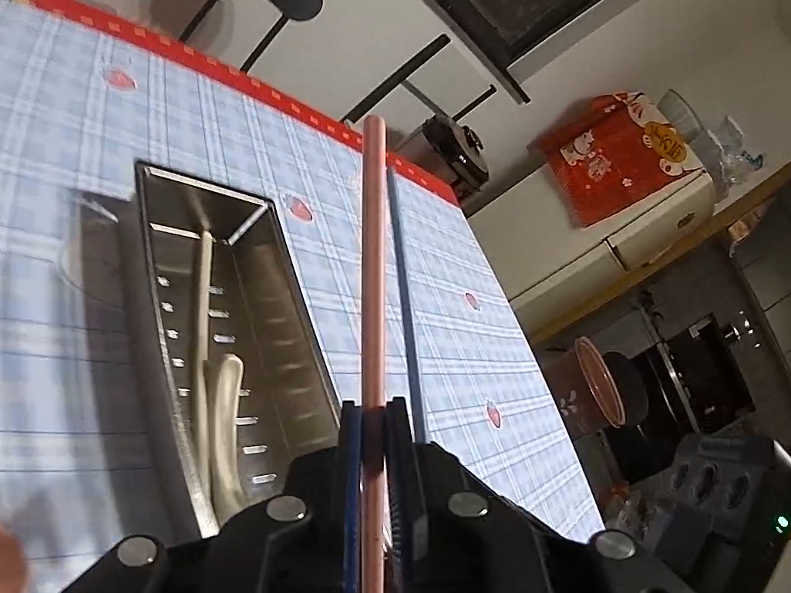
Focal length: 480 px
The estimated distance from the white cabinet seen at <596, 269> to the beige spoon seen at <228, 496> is 1868 millimeters.
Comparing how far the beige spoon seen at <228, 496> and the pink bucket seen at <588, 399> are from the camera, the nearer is the beige spoon.
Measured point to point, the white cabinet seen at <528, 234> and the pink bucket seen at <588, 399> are 998 millimeters apart.
